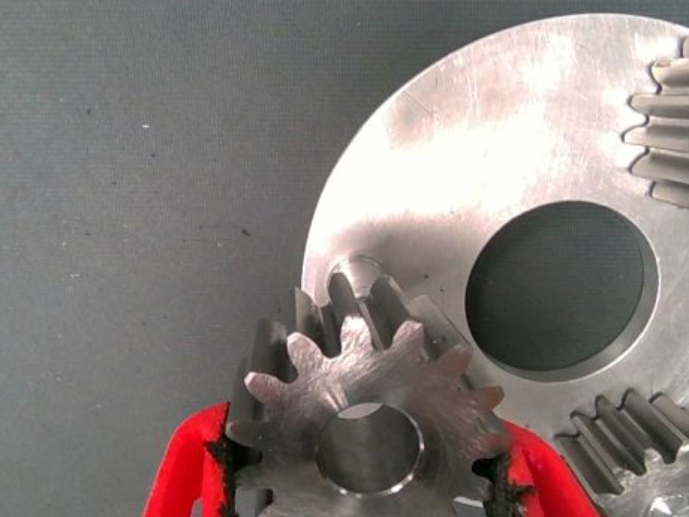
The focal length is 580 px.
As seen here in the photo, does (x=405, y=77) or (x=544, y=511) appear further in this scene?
(x=405, y=77)

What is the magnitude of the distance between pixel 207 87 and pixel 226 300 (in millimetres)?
56

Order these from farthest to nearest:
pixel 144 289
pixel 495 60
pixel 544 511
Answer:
pixel 144 289 > pixel 495 60 > pixel 544 511

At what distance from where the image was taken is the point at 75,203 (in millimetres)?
149

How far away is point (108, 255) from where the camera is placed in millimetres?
153

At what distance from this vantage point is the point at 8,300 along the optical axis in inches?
6.12

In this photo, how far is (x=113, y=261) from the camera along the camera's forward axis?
154 millimetres

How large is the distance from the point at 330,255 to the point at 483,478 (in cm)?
7.4

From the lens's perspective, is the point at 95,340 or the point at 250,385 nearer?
the point at 250,385

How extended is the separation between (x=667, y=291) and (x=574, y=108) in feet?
0.17

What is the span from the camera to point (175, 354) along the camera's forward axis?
0.531 feet

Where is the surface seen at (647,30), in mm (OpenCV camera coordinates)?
(67, -50, 136)

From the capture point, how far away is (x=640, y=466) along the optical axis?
140 mm

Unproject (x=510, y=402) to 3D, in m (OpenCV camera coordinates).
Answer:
(0.045, 0.039, 0.161)

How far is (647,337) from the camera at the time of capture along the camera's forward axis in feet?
0.51

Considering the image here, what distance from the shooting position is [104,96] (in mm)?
143
